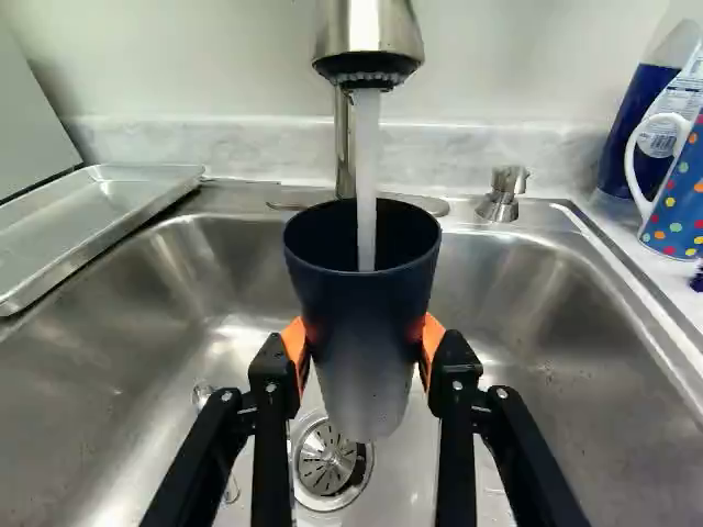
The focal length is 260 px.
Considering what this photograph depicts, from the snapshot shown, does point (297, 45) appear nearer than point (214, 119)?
Yes

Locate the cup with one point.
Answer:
(364,318)

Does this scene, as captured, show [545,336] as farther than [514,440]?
Yes

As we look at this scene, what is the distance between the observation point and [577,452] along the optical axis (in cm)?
25.7

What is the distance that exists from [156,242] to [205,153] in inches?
7.45

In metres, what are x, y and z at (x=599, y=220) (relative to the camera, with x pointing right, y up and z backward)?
(0.312, 0.075, -0.337)

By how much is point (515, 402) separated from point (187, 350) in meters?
0.441

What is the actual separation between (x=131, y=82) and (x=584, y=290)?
69.4cm

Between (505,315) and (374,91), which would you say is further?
(505,315)

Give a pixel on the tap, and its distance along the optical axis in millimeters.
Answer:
(368, 44), 98 millimeters

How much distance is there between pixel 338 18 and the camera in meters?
0.104

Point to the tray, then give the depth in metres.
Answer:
(93, 214), 0.359 metres

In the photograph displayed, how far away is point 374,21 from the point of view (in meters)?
0.100

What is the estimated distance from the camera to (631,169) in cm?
28.7

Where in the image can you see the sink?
[571,318]

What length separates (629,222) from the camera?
33.0 centimetres

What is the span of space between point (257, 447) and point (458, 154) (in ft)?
1.380

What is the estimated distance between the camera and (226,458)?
0.364 feet

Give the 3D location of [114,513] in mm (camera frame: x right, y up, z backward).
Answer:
(-271, -258, -271)

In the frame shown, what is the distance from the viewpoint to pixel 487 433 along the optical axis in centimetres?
11.4

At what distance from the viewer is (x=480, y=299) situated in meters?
0.368
